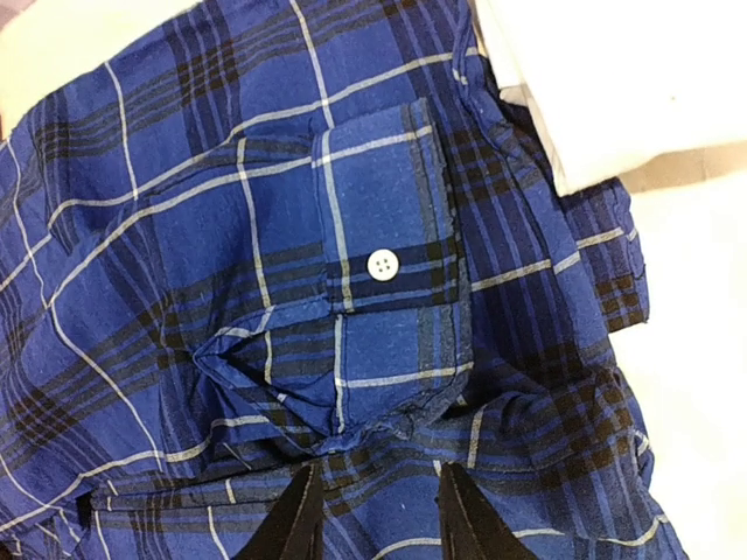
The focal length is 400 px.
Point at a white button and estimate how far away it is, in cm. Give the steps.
Pixel: (382, 261)
Edges: (383, 249), (383, 280)
Size in pixels = 280 − 249 = 31 px
True size ≈ 1.3 cm
Depth = focal length × true size ÷ size in pixels = 400 × 1.3 ÷ 31 = 16.8 cm
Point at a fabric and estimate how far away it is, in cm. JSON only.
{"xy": [201, 195], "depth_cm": 15.5}
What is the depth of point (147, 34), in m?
0.199
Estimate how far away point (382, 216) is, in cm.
16.3
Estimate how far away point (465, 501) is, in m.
0.072
